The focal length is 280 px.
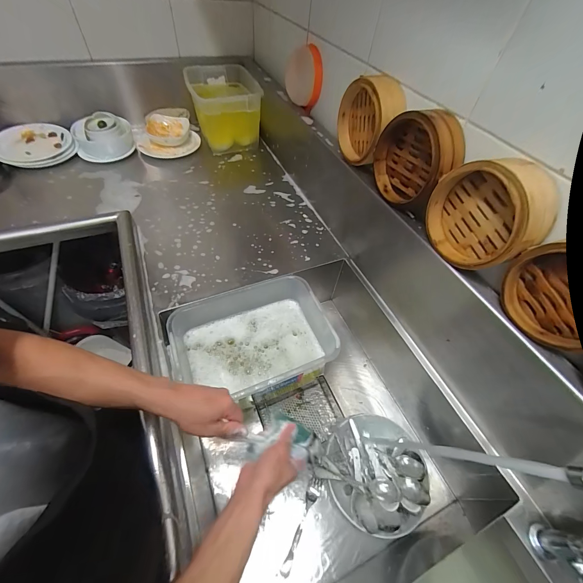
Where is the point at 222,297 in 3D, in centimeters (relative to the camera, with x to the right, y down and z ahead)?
(-17.0, 1.4, 68.0)

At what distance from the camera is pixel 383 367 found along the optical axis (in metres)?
0.800

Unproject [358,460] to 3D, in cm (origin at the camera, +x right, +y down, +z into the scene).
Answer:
(15.1, 38.1, 61.9)

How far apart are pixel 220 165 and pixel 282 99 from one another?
0.316 metres

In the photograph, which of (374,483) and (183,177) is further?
(183,177)

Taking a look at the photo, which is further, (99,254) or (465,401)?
(99,254)

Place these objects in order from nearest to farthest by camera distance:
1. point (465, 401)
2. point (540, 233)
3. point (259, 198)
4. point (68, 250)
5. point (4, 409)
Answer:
1. point (4, 409)
2. point (540, 233)
3. point (465, 401)
4. point (259, 198)
5. point (68, 250)

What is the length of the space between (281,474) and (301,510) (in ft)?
0.976

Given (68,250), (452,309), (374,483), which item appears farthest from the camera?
(68,250)

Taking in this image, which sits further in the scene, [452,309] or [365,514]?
[452,309]

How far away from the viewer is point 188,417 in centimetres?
37.9

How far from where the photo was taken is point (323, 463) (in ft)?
1.958

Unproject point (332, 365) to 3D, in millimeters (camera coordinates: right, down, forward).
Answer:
(120, 216, 805)

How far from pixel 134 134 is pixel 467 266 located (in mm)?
1309

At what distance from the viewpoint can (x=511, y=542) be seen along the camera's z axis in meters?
0.489

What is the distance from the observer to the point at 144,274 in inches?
27.78

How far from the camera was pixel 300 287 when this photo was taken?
74.7 cm

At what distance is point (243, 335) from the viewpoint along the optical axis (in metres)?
0.712

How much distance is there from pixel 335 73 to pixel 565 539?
1083mm

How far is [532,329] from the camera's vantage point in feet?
1.321

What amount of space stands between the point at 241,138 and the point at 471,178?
0.889 meters

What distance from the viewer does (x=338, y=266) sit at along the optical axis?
79.5 centimetres

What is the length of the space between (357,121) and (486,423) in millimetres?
691
